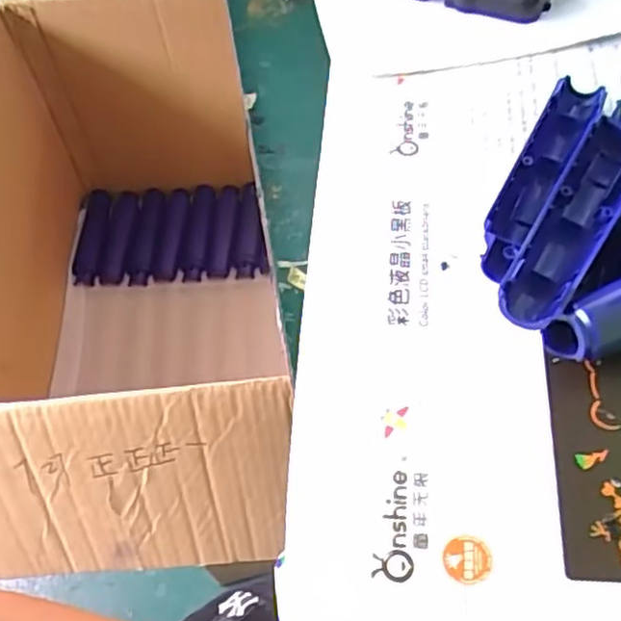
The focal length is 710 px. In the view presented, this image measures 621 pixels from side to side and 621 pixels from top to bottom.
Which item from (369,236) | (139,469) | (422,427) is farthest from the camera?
(139,469)

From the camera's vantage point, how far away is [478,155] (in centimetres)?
46.5

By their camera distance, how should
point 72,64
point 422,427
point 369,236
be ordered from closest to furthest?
point 422,427, point 369,236, point 72,64

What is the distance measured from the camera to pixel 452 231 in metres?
0.42

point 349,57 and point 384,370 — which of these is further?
point 349,57

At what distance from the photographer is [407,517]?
0.32 meters

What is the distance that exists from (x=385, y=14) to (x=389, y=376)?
341 mm

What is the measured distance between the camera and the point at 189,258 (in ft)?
3.35

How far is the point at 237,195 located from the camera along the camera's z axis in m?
1.09

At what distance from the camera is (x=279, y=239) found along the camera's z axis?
0.44 meters

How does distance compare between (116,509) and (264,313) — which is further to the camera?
(264,313)

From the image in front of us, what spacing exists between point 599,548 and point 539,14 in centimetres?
41.4

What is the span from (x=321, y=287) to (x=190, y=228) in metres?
0.68

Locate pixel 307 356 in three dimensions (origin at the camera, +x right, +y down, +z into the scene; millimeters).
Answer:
(-1, 25, 380)

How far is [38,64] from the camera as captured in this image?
37.95 inches

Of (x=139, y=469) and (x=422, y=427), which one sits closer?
(x=422, y=427)

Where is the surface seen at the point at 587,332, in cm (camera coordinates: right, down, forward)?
(13.8, 1.1, 35.1)

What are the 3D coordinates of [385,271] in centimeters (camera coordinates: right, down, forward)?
(4.3, -2.2, 41.1)

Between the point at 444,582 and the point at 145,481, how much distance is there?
32.4 centimetres

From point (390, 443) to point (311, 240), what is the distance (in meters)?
0.14

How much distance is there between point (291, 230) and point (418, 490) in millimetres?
184

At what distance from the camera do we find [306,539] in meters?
0.32

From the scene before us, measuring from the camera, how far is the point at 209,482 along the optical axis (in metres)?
0.57
